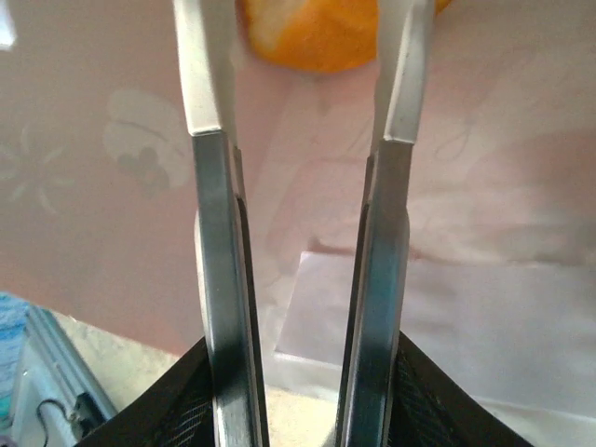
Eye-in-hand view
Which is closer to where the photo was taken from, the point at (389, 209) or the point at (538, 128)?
The point at (389, 209).
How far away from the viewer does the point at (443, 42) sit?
Approx. 0.212 meters.
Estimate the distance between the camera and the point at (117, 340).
Approx. 0.448 meters.
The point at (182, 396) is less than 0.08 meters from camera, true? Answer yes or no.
Yes.
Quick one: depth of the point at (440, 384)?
Approx. 0.065 meters.
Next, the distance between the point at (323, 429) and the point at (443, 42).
Approx. 0.277 meters.
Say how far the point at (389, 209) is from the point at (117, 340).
Approx. 0.465 meters.
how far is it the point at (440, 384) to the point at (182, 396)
Approx. 0.046 meters.
